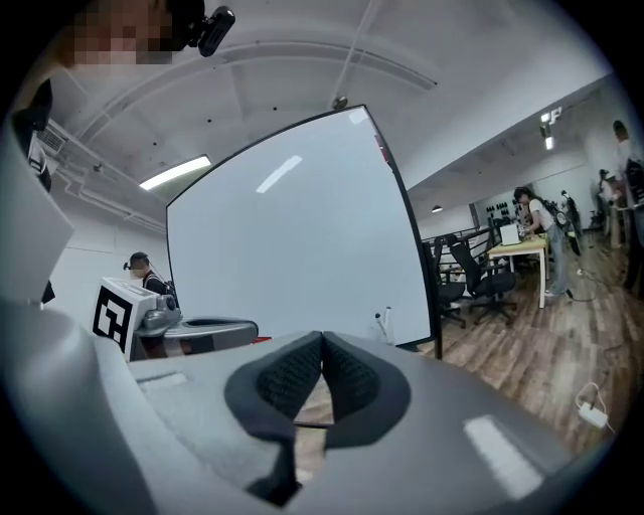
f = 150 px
Input: Is the surface at (x=399, y=209) at a shallower depth than the surface at (x=213, y=349)? Reply YES or NO.
Output: NO
Input: between the surface at (x=411, y=147) and the surface at (x=282, y=240) which is further from camera
Output: That would be the surface at (x=411, y=147).
Input: What is the depth value of the surface at (x=219, y=261)?
Output: Somewhere near 549 millimetres.
Input: Depth estimate for the surface at (x=427, y=159), please.
Output: Roughly 2048 millimetres from the viewpoint.
